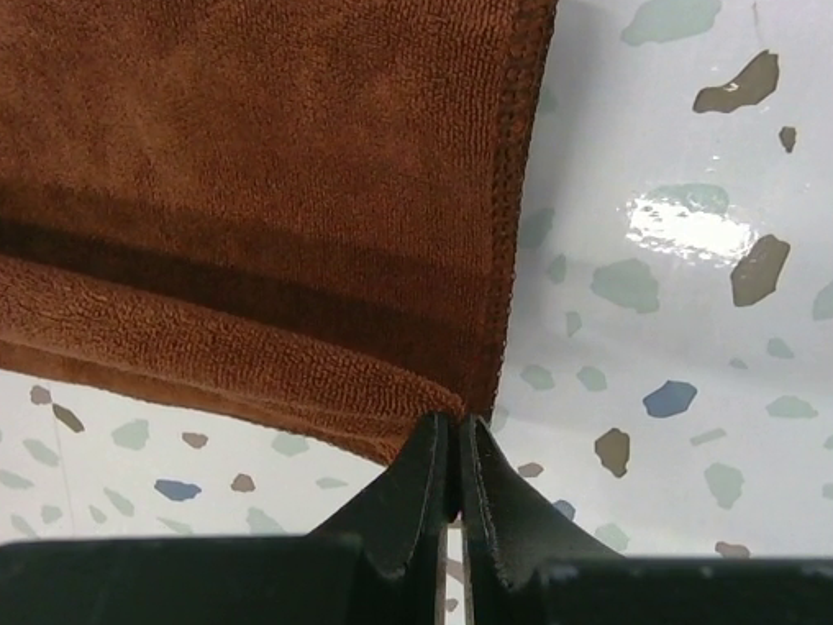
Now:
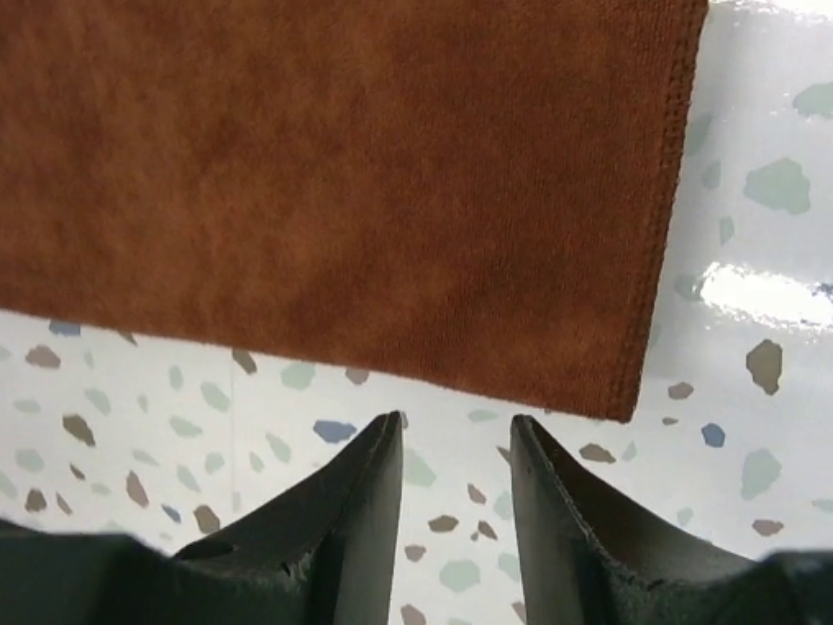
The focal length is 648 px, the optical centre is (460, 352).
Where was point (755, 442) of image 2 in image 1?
[603, 517]
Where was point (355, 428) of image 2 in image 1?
[199, 489]
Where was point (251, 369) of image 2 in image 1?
[78, 428]
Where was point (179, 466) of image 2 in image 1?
[13, 515]
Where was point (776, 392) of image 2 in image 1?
[624, 476]
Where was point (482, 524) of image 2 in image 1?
hidden
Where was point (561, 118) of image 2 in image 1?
[380, 209]
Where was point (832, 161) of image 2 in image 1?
[679, 264]
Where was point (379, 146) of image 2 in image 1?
[176, 223]
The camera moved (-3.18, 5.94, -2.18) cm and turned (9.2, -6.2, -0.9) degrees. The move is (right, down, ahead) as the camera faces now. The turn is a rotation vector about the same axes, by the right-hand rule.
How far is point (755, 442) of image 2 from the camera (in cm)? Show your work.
Match in image 1: (603, 517)
Lens distortion: small
With the camera's turn undone = (603, 517) rotated by (-9.2, 6.2, 0.9) degrees = (686, 644)
Shift in y = 644 - 442 = 202 px
Pixels from centre = 644 - 352 = 292 px
Depth = (focal length × move down - pixels from centre × move ahead) / shift = (648 × 5.94 - 292 × (-2.18)) / 202 = (3849.12 - (-636.56)) / 202 = 4485.68 / 202 = 22.2 cm
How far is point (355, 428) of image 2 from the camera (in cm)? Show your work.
Match in image 1: (199, 489)
Lens distortion: small
With the camera's turn undone = (199, 489) rotated by (-9.2, 6.2, 0.9) degrees = (264, 591)
Shift in y = 591 - 428 = 163 px
Pixels from centre = 591 - 352 = 239 px
Depth = (focal length × move down - pixels from centre × move ahead) / shift = (648 × 5.94 - 239 × (-2.18)) / 163 = (3849.12 - (-521.02)) / 163 = 4370.14 / 163 = 26.8 cm
